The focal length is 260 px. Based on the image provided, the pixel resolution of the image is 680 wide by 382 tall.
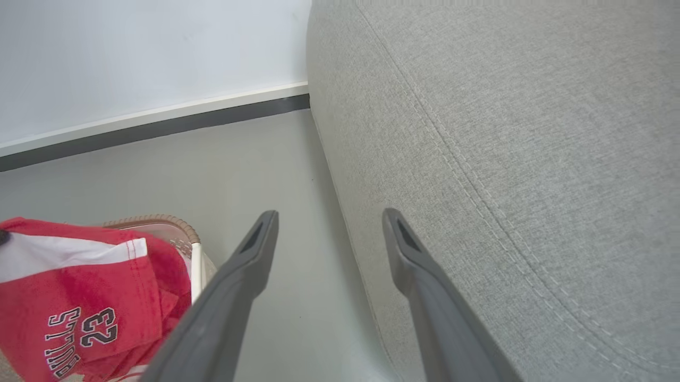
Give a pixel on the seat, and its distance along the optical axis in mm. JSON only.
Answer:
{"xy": [505, 132], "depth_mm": 137}

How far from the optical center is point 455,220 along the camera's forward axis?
14.0 cm

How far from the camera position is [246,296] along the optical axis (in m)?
0.079

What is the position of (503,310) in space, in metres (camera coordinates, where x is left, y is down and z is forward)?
(-0.079, 0.058, 0.120)

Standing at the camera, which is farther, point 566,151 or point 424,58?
point 424,58

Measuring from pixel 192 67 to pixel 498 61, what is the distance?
0.522 metres

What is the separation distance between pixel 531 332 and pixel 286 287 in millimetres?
342

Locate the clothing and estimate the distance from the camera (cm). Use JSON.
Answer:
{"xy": [79, 286], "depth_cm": 22.1}

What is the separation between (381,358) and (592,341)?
29.8 centimetres

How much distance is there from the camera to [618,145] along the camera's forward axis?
11.7 cm

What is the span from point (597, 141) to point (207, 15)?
532 mm

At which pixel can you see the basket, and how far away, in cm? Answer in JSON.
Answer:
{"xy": [159, 219], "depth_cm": 31.9}

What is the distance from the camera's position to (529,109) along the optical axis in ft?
0.452

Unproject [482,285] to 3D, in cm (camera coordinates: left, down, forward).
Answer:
(-7.2, 4.8, 12.7)

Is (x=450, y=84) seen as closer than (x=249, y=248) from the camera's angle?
No

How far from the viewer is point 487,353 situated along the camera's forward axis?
2.11 inches

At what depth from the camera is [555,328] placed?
10.7 cm

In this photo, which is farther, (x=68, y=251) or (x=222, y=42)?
(x=222, y=42)

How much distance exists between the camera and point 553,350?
4.22 inches

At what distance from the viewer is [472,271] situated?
131 mm
